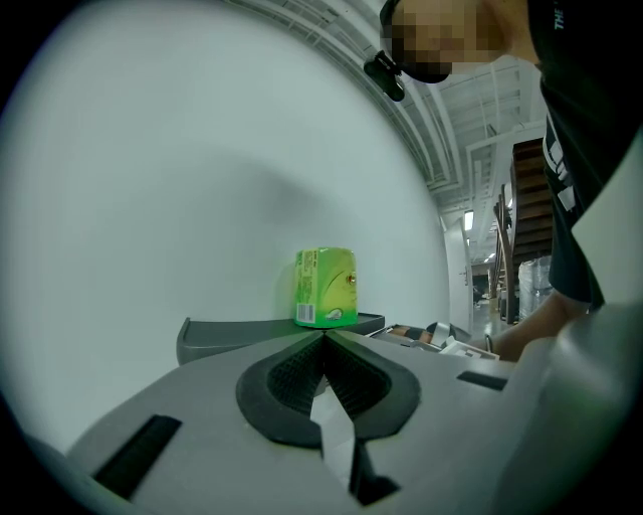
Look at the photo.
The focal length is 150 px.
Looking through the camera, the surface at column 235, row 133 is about 184 mm away.
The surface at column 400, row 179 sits 735 mm from the camera.
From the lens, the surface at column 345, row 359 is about 80 mm away.
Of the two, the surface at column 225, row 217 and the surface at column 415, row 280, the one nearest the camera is the surface at column 225, row 217.
